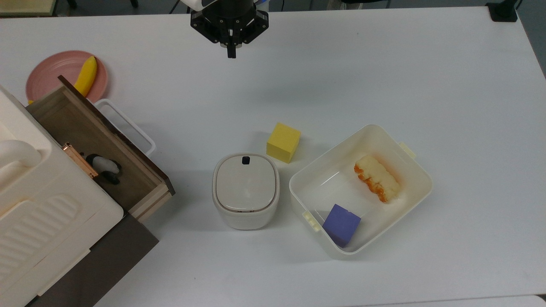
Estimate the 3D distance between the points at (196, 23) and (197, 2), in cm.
13.2
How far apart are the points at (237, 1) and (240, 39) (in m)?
0.118
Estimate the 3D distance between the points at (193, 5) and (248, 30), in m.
0.184
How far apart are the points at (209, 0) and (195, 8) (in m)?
0.023
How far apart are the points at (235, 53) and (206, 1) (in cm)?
20.1
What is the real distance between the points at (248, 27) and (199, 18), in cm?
8.5
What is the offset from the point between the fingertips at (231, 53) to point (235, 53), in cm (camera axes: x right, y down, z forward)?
0.8, 0.4, -0.9
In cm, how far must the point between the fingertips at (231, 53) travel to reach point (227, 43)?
4.4
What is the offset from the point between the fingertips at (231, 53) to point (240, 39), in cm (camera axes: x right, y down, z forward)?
2.0, -1.2, -4.5
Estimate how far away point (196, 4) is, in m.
0.475
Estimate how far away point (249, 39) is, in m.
0.640
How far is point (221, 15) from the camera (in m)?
0.555
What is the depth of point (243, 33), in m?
0.645
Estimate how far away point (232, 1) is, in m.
0.531
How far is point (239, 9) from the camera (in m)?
0.548
